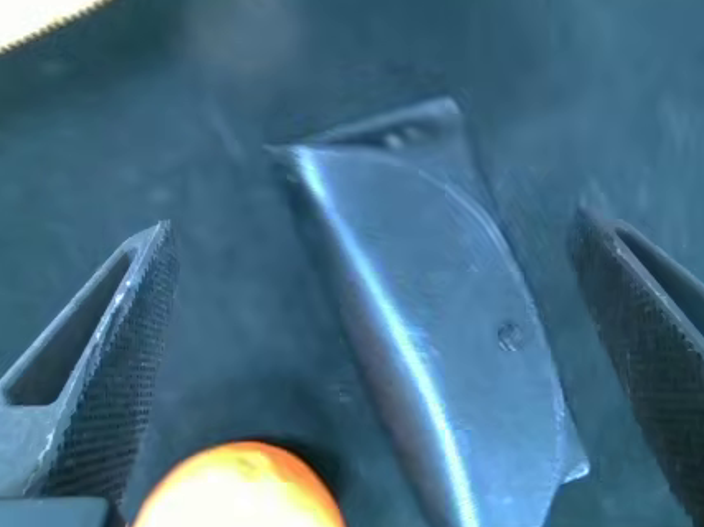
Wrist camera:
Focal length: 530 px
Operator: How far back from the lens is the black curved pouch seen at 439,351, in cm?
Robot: approximately 16.8 cm
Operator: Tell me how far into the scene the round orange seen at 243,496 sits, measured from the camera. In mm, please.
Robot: approximately 167 mm
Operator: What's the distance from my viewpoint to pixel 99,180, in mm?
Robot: approximately 177 mm
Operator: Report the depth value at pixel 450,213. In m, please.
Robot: approximately 0.168 m
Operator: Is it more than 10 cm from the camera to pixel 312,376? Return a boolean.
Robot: true
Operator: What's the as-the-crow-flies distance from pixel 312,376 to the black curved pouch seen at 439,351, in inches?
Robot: approximately 2.1 in
